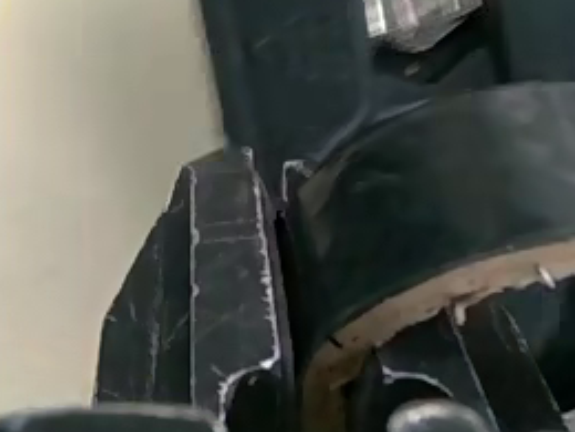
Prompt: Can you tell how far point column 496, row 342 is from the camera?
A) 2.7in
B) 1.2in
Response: A)

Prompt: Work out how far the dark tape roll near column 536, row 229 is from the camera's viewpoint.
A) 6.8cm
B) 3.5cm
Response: A)

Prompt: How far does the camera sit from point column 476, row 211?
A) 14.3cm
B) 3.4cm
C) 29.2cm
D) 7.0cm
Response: D)

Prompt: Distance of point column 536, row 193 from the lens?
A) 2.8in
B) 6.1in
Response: A)

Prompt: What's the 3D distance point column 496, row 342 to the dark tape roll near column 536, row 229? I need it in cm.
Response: 0.9cm

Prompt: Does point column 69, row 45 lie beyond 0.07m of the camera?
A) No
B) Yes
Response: B)

